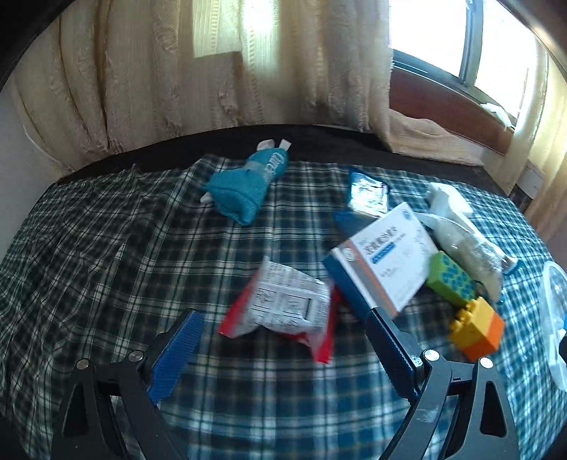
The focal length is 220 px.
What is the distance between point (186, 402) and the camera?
0.105 m

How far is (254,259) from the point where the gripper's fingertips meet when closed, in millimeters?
63

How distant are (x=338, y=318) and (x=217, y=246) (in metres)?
0.120

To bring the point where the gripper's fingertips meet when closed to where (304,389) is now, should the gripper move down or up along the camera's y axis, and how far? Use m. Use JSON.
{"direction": "down", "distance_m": 0.054}

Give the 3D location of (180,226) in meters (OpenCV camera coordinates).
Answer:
(-0.108, -0.023, 0.208)

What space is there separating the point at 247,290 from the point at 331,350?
0.230 ft

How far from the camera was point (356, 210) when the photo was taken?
0.627 feet

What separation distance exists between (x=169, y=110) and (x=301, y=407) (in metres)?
0.449

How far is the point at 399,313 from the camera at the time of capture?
0.151 metres

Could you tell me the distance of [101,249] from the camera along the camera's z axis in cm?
18.4

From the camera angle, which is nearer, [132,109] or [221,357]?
[221,357]

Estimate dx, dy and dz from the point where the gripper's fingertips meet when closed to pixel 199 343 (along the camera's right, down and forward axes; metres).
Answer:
(-0.059, 0.031, 0.004)

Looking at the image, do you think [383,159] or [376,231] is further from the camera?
[383,159]

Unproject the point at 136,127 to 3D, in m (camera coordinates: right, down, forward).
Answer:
(-0.292, -0.239, 0.305)

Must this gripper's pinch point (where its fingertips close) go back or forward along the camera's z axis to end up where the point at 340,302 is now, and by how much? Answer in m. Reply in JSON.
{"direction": "forward", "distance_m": 0.027}

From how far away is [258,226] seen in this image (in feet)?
0.680

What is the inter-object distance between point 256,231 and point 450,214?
20.3 cm

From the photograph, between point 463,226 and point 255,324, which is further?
point 463,226

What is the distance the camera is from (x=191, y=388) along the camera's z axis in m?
0.113

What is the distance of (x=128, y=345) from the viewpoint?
126 mm

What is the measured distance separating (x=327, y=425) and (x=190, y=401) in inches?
3.48

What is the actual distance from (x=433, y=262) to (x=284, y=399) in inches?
6.04

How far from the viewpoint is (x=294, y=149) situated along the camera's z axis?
0.313 metres

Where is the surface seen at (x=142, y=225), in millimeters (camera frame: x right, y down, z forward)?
(-133, -22, 172)

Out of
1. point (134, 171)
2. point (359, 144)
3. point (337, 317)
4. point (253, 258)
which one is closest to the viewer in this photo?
point (337, 317)

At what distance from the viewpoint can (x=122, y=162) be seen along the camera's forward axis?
310mm

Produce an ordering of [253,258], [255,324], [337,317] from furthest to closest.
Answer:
[253,258] → [337,317] → [255,324]
